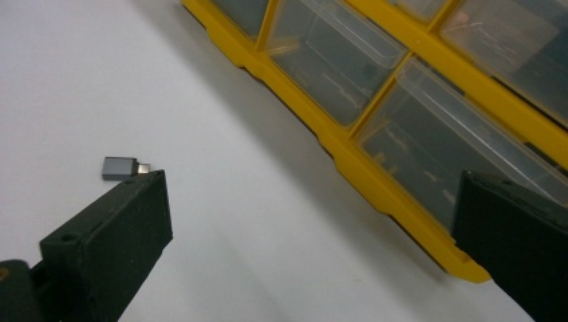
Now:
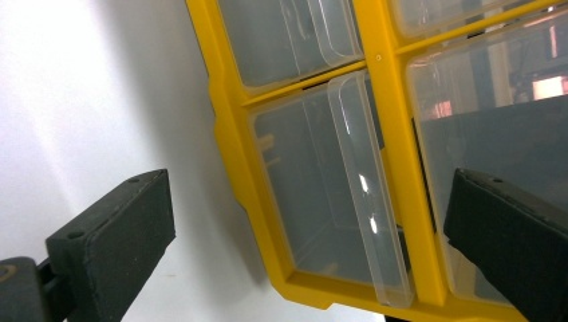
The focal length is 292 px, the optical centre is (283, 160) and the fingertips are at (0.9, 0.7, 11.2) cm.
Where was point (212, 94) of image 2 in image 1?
[325, 143]
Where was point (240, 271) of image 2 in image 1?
[416, 272]
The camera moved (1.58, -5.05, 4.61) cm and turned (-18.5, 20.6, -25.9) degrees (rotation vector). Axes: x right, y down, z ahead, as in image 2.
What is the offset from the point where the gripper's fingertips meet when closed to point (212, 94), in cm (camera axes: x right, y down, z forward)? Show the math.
Match in image 1: (325, 143)
Lens distortion: small
Corrected for the turn = (325, 143) rotated by (18.5, -20.6, 25.9) degrees = (247, 42)
Shift in y = 42 - 94 = -52 px
Pixels from centre = 42 - 160 = -118 px
Depth = (focal length * move down - pixels from centre * move ahead) / shift = (292 * (-5.05) - (-118) * 4.61) / (-52) = (-1474.6 - (-543.98)) / (-52) = -930.62 / (-52) = 17.9 cm
Right of the camera = (x - centre x) * depth / focal length = (212 - 283) * 17.9 / 292 = -4.4 cm
Down from the camera = (y - centre y) * depth / focal length = (94 - 160) * 17.9 / 292 = -4.0 cm
From the fingertips = (right, down, depth) - fingertips = (-4.4, -4.0, 17.9) - (0.9, 0.7, 11.2) = (-5.3, -4.7, 6.7) cm
Is that point where the fingertips would close? no
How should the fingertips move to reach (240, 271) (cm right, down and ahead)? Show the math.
Match in image 1: (416, 272)
Lens distortion: small
Corrected for the turn = (416, 272) rotated by (18.5, -20.6, 25.9) degrees = (267, 189)
Shift in y = 189 - 271 = -82 px
Pixels from centre = 189 - 160 = 29 px
Depth = (focal length * move down - pixels from centre * move ahead) / shift = (292 * (-5.05) - 29 * 4.61) / (-82) = (-1474.6 - 133.69) / (-82) = -1608.29 / (-82) = 19.6 cm
Right of the camera = (x - centre x) * depth / focal length = (240 - 283) * 19.6 / 292 = -2.9 cm
Down from the camera = (y - centre y) * depth / focal length = (271 - 160) * 19.6 / 292 = 7.5 cm
From the fingertips = (right, down, depth) - fingertips = (-2.9, 7.5, 19.6) - (0.9, 0.7, 11.2) = (-3.8, 6.8, 8.4) cm
Is that point where the fingertips would close? no
